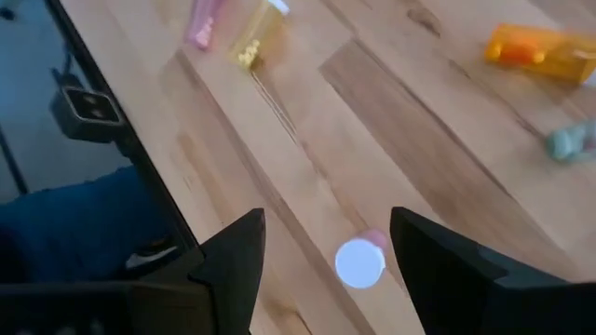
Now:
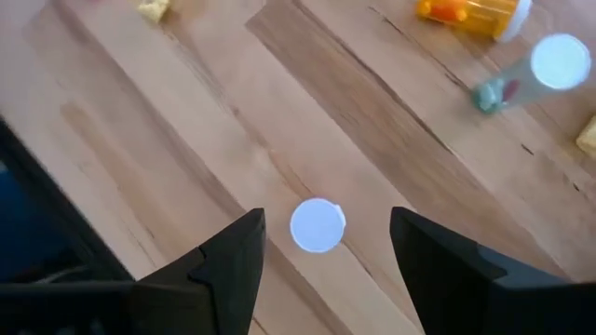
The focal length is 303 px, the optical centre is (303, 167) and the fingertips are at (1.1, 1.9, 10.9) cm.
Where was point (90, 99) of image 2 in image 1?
[196, 130]
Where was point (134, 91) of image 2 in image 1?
[227, 125]
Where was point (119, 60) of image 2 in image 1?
[219, 101]
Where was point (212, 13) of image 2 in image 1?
[292, 59]
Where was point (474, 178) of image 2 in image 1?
[540, 229]
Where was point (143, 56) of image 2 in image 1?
[236, 97]
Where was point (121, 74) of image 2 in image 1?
[219, 112]
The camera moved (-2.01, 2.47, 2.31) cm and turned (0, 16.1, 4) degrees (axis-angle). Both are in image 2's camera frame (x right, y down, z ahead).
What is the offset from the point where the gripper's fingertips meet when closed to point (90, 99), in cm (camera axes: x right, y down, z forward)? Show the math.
Match in image 1: (196, 130)
Lens distortion: small
With the camera's turn undone = (196, 130) rotated by (0, -16.1, -4) degrees = (84, 136)
Parallax in y = 136 - 99 = 37 px
Pixels from centre = 136 - 167 = -31 px
Depth = (focal length × move down - pixels from centre × move ahead) / parallax = (303 × 2.47 - (-31) × 2.31) / 37 = (748.41 - (-71.61)) / 37 = 820.02 / 37 = 22.2 cm
Right of the camera ≈ -15.8 cm
Down from the camera ≈ -5.1 cm
From the fingertips = (right, down, depth) - fingertips = (-15.8, -5.1, 22.2) - (1.1, 1.9, 10.9) = (-16.9, -7.0, 11.3) cm
Between the fingers? no
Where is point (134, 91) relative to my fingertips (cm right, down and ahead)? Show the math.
Match in image 1: (227, 125)
Lens distortion: small
With the camera's turn undone = (227, 125) rotated by (0, -16.1, -4) degrees = (124, 129)
Parallax in y = 129 - 91 = 38 px
Pixels from centre = 129 - 167 = -38 px
Depth = (focal length × move down - pixels from centre × move ahead) / parallax = (303 × 2.47 - (-38) × 2.31) / 38 = (748.41 - (-87.78)) / 38 = 836.19 / 38 = 22.0 cm
Right of the camera ≈ -12.4 cm
Down from the camera ≈ -5.6 cm
From the fingertips = (right, down, depth) - fingertips = (-12.4, -5.6, 22.0) - (1.1, 1.9, 10.9) = (-13.5, -7.5, 11.1) cm
Between the fingers? no
